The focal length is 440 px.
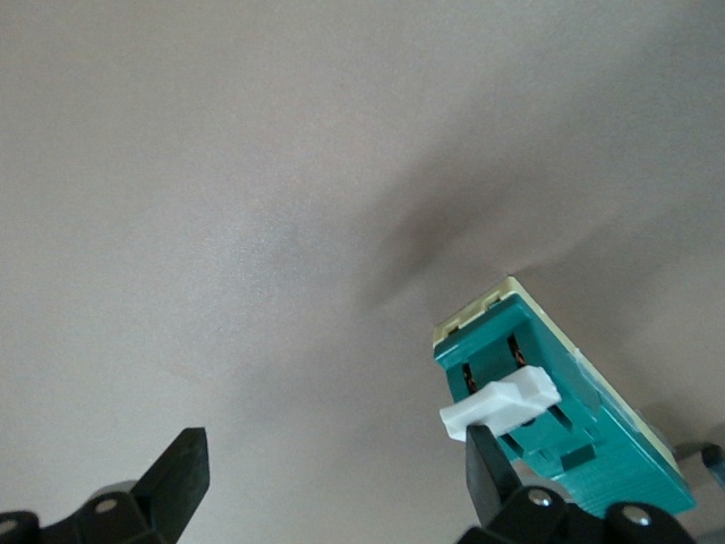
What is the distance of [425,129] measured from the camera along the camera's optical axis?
6.80 inches

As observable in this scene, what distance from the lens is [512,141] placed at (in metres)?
0.167

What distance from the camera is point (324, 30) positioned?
0.546 feet

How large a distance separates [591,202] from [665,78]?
47 millimetres

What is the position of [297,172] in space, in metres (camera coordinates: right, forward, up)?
(-0.030, 0.191, 0.044)

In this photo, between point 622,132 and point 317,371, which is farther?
point 317,371

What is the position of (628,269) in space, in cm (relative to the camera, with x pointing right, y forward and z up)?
(10.7, 17.7, 0.2)

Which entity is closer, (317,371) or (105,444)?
(317,371)

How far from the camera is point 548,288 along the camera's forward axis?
0.613 feet

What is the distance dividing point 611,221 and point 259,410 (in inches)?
7.98

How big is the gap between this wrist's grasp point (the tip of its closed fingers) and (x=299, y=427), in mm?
95

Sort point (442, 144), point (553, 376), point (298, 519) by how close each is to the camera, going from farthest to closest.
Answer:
point (298, 519) > point (442, 144) > point (553, 376)

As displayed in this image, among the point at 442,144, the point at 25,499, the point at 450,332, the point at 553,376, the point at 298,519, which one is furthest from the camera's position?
the point at 25,499

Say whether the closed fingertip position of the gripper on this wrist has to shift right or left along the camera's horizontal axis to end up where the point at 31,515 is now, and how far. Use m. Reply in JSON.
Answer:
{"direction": "left", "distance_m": 0.066}

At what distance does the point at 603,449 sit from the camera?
0.174 m

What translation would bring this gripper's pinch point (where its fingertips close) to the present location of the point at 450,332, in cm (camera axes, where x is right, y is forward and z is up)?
(4.8, 3.1, 3.4)

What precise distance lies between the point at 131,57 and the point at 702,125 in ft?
0.739

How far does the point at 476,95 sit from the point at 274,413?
0.636 feet

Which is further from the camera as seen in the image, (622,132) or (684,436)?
(684,436)

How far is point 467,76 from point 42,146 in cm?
20.5

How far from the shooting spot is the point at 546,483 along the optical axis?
0.714 ft

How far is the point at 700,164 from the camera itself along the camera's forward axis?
0.157 metres

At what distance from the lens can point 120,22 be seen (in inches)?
7.17

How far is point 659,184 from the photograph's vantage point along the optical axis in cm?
16.2

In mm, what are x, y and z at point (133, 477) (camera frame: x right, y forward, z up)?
(-163, 306, -144)

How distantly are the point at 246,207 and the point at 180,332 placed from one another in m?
0.088

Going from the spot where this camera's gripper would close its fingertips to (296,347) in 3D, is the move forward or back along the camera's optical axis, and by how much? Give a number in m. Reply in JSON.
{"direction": "forward", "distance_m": 0.064}
